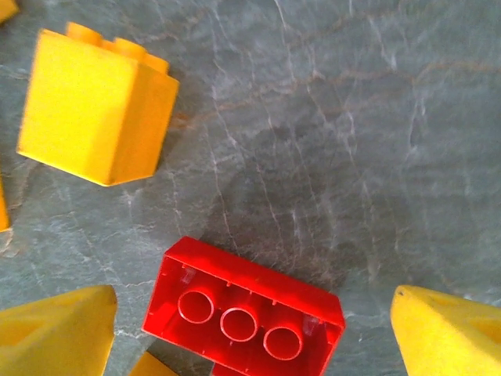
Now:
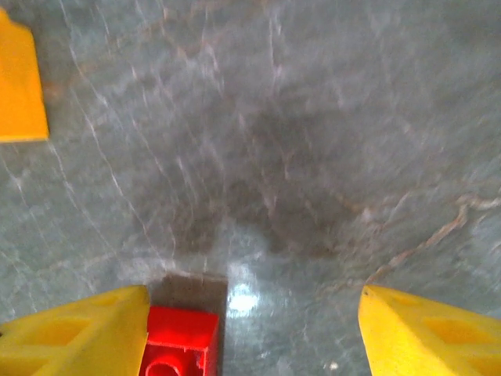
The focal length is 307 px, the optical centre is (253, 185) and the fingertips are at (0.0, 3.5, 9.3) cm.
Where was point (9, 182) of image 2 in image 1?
[121, 197]
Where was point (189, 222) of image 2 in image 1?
[288, 271]
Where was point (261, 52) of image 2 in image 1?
[400, 128]
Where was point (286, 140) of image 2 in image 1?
[403, 215]
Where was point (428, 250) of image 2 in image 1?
out of view
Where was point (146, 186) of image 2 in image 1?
[255, 229]
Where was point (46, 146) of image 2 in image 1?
[165, 169]
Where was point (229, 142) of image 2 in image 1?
[347, 206]
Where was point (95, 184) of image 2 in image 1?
[205, 216]
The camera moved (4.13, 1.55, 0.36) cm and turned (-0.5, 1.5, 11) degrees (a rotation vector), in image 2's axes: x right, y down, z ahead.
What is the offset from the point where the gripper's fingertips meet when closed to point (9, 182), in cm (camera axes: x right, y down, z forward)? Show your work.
Same point in image 1: (121, 197)
Lens distortion: small
With the camera's turn undone = (121, 197) rotated by (0.5, -1.5, -11) degrees = (116, 220)
Shift in x = 116 - 9 = 107 px
Pixels from centre = 116 - 253 = -137 px
Depth = (focal length * move right - pixels from centre * move ahead) / shift = (307 * 4.13 - (-137) * 0.36) / 107 = (1267.91 - (-49.32)) / 107 = 1317.23 / 107 = 12.3 cm
Right of the camera = (x - centre x) * depth / focal length = (9 - 253) * 12.3 / 307 = -9.8 cm
Down from the camera = (y - centre y) * depth / focal length = (182 - 185) * 12.3 / 307 = -0.1 cm
From the fingertips = (right, down, depth) - fingertips = (-9.8, -0.1, 12.3) - (0.0, 3.5, 9.3) = (-9.8, -3.6, 3.0) cm
Is that point where the fingertips would close? no
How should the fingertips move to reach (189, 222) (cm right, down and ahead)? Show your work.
Same point in image 1: (288, 271)
Lens distortion: small
With the camera's turn undone = (288, 271) rotated by (0.5, -1.5, -11) degrees = (295, 260)
Shift in x = 295 - 189 = 106 px
Pixels from centre = 295 - 253 = 42 px
Depth = (focal length * move right - pixels from centre * move ahead) / shift = (307 * 4.13 - 42 * 0.36) / 106 = (1267.91 - 15.12) / 106 = 1252.79 / 106 = 11.8 cm
Right of the camera = (x - centre x) * depth / focal length = (189 - 253) * 11.8 / 307 = -2.5 cm
Down from the camera = (y - centre y) * depth / focal length = (222 - 185) * 11.8 / 307 = 1.4 cm
From the fingertips = (right, down, depth) - fingertips = (-2.5, 1.4, 11.8) - (0.0, 3.5, 9.3) = (-2.5, -2.1, 2.5) cm
Is that point where the fingertips would close? no
